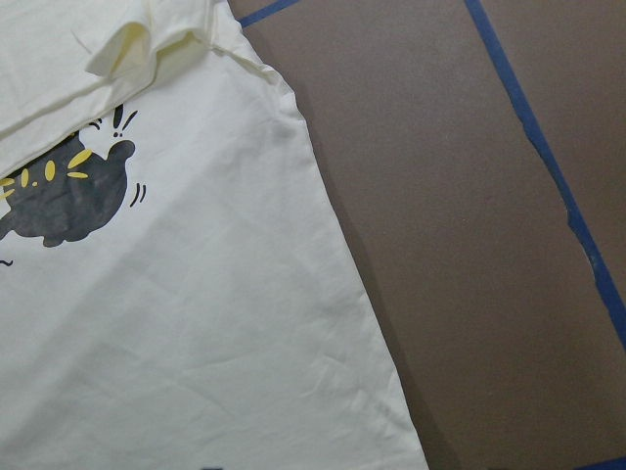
Prompt: Of pixel column 25, row 350 and pixel column 437, row 433, which has the smaller depth?
A) pixel column 25, row 350 B) pixel column 437, row 433
Response: B)

Prompt: I want to know how far pixel column 311, row 218 is from pixel column 574, row 41.
A) 0.113 meters B) 0.221 meters
Response: B)

Prompt: What's the distance from my viewpoint to pixel column 529, row 107?
A) 0.215 meters B) 0.312 meters
Response: B)

Prompt: Compare the depth of pixel column 311, row 218 and pixel column 579, row 248; which is closer to the camera?
A) pixel column 579, row 248 B) pixel column 311, row 218
Response: A)

Prompt: Camera-to-pixel column 574, row 41 range?
A) 0.313 meters B) 0.573 meters
Response: A)

Prompt: Quick one: depth of pixel column 437, row 331?
A) 2.464 meters B) 1.220 meters C) 0.299 meters D) 0.604 meters
Response: C)

Prompt: Compute the norm of the vector from pixel column 437, row 331 to pixel column 437, row 433.
A) 0.063 meters B) 0.100 meters
Response: A)

